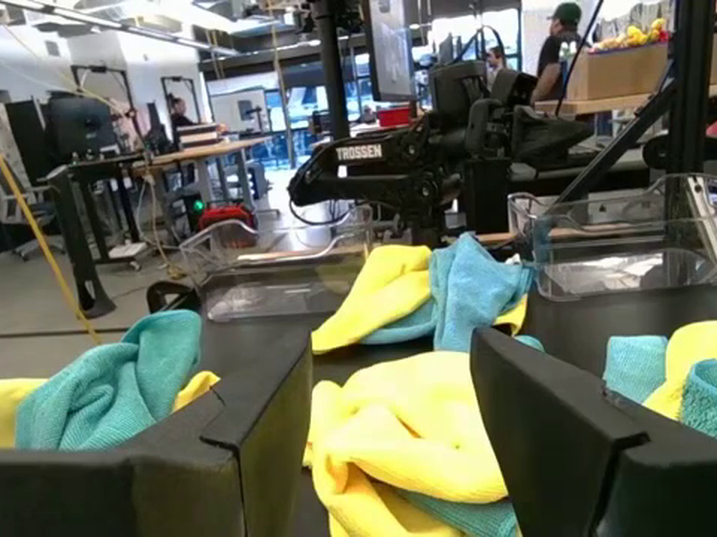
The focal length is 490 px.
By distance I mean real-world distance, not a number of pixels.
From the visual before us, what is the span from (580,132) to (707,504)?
0.592m

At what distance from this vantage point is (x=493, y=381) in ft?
0.308

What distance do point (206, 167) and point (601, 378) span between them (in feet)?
15.422

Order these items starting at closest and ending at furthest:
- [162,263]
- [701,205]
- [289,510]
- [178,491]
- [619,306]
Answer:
[178,491], [289,510], [619,306], [701,205], [162,263]

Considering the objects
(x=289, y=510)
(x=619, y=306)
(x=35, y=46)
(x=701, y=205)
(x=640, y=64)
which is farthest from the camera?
(x=35, y=46)

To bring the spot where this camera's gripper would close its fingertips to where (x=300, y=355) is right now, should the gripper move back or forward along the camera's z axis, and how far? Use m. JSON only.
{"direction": "back", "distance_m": 0.022}

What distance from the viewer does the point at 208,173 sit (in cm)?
471.3

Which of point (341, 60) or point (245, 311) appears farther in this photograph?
point (341, 60)

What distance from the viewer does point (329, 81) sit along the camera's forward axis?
3.717 feet

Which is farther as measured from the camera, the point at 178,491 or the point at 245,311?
the point at 245,311

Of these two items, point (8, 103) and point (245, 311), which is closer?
point (245, 311)

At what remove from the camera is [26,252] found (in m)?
5.099

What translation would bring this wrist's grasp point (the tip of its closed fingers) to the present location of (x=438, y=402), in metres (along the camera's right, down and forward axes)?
(0.040, 0.062, 0.186)

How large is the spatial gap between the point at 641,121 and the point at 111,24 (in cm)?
553.3

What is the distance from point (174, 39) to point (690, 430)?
5.951 meters

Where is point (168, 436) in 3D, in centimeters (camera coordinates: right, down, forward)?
(-2.4, 2.1, 6.1)

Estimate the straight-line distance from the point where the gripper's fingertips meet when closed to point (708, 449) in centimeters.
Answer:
6.1

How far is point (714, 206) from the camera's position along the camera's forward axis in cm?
57.3

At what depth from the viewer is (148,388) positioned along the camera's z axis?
34.8 cm

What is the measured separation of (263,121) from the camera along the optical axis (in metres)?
5.153

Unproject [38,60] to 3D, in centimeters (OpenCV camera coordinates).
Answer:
(-321.5, -209.0, 478.0)

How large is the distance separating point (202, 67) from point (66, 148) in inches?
91.57

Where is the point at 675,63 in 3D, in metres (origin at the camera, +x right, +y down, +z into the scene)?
(0.419, -0.271, 0.642)

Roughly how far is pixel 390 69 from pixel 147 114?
459.3cm

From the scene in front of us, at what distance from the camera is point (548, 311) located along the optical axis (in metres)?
0.548

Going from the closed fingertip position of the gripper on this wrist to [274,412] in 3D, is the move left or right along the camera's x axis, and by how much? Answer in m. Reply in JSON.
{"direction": "left", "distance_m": 0.021}

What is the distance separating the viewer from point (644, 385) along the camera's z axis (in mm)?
349
